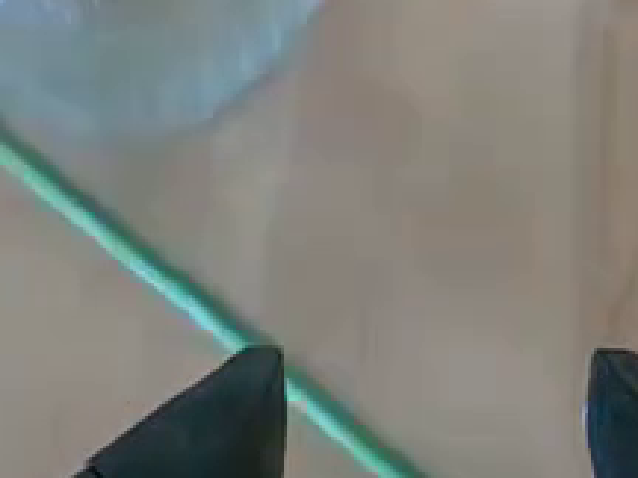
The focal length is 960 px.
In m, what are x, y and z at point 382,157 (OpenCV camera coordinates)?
(0.010, -0.013, 0.153)

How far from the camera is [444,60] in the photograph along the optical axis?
0.162 metres

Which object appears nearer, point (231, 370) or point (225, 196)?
point (231, 370)

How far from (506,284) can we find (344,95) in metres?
0.041

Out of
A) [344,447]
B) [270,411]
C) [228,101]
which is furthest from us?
[228,101]

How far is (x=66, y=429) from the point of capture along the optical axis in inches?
5.25

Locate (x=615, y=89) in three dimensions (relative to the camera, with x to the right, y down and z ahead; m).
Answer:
(0.051, -0.025, 0.160)

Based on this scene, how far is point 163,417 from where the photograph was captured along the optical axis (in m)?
0.086

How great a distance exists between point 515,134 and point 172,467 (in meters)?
0.099

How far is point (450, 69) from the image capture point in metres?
0.161

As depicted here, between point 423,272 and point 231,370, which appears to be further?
point 423,272

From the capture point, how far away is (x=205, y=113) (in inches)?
6.04

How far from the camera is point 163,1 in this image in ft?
0.399

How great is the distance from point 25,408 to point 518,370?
70mm

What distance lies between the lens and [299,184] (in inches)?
5.93

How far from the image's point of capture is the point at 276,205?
0.489 ft

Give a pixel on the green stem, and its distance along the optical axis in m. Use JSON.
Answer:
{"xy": [149, 269], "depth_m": 0.143}
